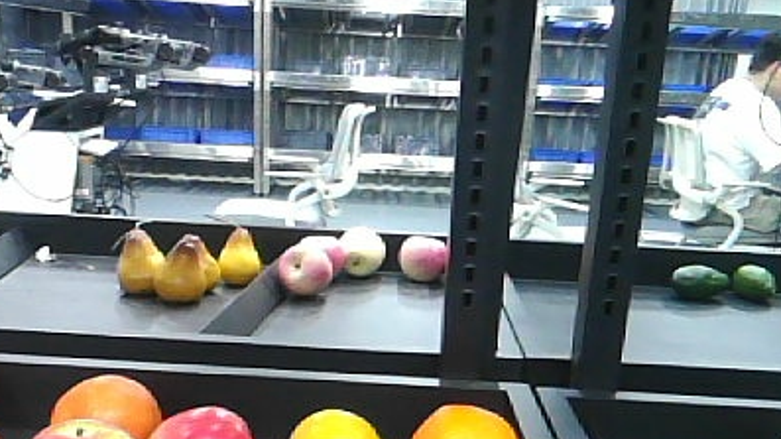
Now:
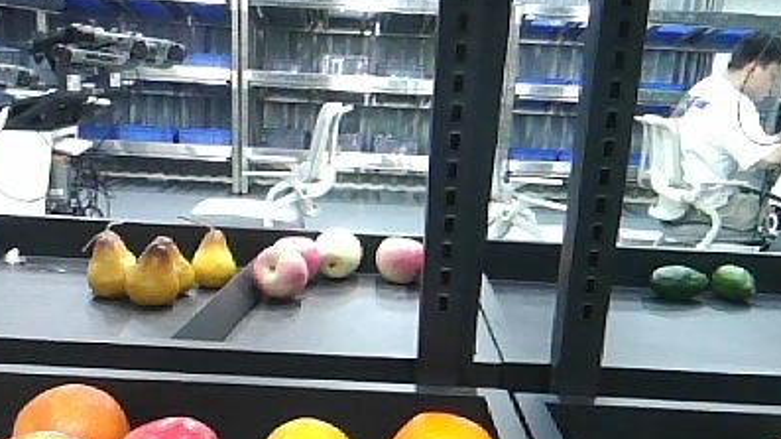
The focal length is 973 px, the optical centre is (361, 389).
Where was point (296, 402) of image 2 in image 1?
[322, 394]
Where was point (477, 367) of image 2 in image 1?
[499, 362]
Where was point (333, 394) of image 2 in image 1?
[359, 387]
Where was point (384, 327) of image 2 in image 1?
[407, 324]
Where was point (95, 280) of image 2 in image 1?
[125, 277]
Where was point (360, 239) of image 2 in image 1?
[384, 238]
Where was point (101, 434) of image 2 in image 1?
[135, 422]
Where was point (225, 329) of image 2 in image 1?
[251, 325]
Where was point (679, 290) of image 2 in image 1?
[700, 289]
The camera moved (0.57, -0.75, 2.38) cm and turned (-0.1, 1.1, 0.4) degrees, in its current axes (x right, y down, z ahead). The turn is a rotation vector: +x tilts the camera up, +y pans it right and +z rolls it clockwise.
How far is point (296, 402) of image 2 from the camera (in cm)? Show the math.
In image 1: (322, 394)
Lens distortion: small
Corrected for the turn = (322, 394) rotated by (0.1, -1.1, -0.4) degrees = (303, 393)
Disparity in y = 393 - 402 = -9 px, too small to triangulate
Depth by eye ≈ 90.1 cm
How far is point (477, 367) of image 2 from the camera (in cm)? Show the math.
In image 1: (499, 362)
Lens distortion: small
Corrected for the turn = (499, 362) rotated by (0.1, -1.1, -0.4) degrees = (480, 359)
Disparity in y = 359 - 367 = -8 px, too small to triangulate
Depth by eye ≈ 99.9 cm
